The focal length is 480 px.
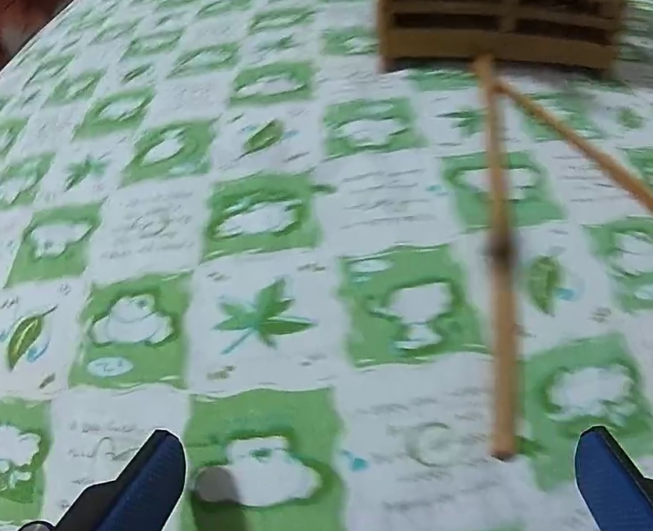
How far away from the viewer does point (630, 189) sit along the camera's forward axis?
0.582ft

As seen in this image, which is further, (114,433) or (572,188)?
(572,188)

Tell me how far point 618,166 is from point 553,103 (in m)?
0.054

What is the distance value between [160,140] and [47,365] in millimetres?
120

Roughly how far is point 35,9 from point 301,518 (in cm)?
220.2

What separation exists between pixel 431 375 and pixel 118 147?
0.606 feet

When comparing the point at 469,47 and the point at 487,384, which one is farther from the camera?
the point at 469,47

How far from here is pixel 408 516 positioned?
10.8cm

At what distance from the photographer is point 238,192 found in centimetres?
18.9

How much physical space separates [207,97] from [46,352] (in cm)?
15.4

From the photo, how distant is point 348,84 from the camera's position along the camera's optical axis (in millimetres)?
236

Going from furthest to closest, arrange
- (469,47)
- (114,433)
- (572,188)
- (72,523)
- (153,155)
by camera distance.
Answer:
(469,47) > (153,155) > (572,188) > (114,433) > (72,523)

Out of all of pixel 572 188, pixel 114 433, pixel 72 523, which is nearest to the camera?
pixel 72 523

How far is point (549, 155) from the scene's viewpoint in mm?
193

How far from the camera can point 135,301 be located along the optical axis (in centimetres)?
15.9

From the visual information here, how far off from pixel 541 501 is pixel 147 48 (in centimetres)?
34.2

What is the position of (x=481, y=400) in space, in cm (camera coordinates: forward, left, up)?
(12.7, -4.3, -3.8)

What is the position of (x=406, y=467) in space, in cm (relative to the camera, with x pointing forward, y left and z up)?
(11.7, -2.0, -5.3)

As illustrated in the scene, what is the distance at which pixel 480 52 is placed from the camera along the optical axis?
0.778ft

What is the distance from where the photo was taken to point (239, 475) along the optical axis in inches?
4.67

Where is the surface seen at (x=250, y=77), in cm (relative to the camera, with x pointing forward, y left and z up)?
(25.0, 4.4, 10.3)

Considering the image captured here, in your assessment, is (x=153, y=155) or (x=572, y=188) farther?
(x=153, y=155)

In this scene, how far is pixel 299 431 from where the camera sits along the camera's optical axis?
12.6cm
